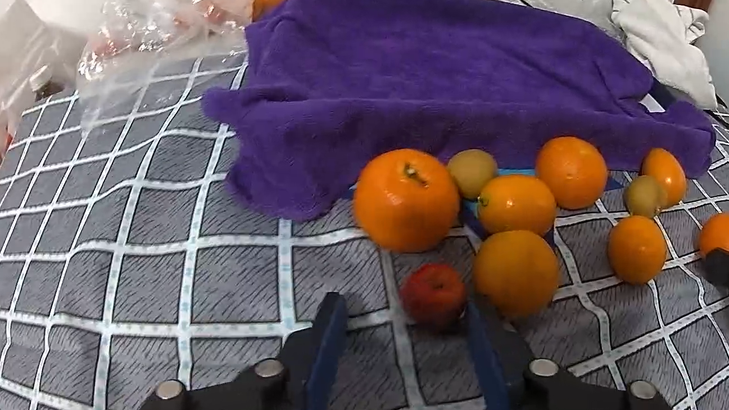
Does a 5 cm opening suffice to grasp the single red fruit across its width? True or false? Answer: True
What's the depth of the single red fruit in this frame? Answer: It's about 11.5 cm away.
